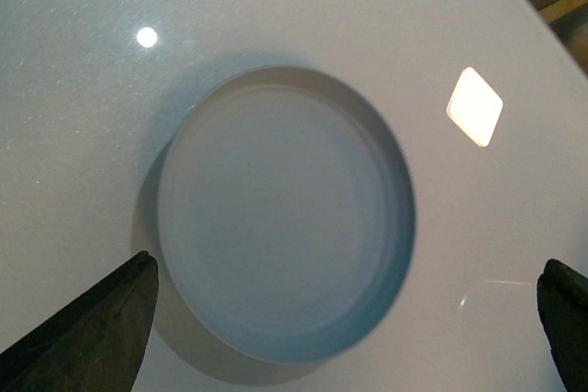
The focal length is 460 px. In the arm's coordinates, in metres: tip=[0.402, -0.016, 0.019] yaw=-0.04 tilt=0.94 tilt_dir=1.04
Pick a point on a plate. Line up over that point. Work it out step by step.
Plate: at (282, 219)
Going straight down, the gripper lands at: (115, 284)
Gap right in the image ≈ 0.105 m
Gap up in the image ≈ 0.048 m
Image right, in the arm's axes = (cos(yaw), sin(yaw)) = (cos(-0.04), sin(-0.04)) = (0.999, -0.040)
Image up, in the arm's axes = (-sin(yaw), cos(yaw)) = (0.040, 0.999)
Move = gap right × image right + gap up × image up = 0.105 × (0.999, -0.040) + 0.048 × (0.040, 0.999) = (0.107, 0.044) m
New position = tip + move = (0.402, -0.016) + (0.107, 0.044) = (0.509, 0.028) m
Distance to move = √(0.107² + 0.044²) = 0.116 m
Already lined up (within 0.02 m)? 0.116 ≥ 0.02, so no
